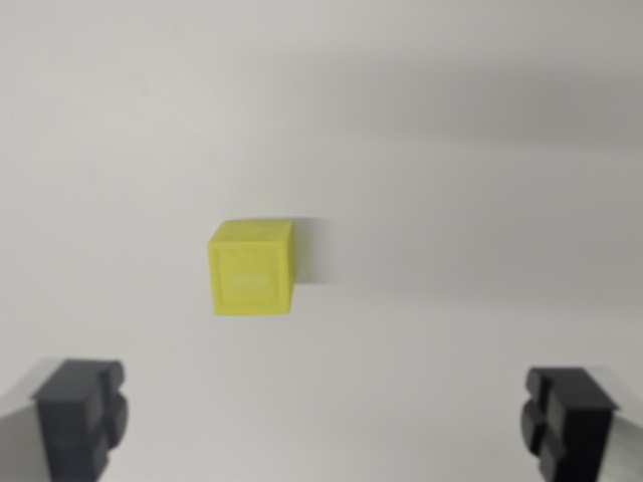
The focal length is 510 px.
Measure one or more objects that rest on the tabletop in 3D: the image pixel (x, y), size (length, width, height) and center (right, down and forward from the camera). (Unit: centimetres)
1. yellow cube: [251, 263]; [5.7, 5.6, 5.4]; [-4.7, 1.7, 37.5] cm

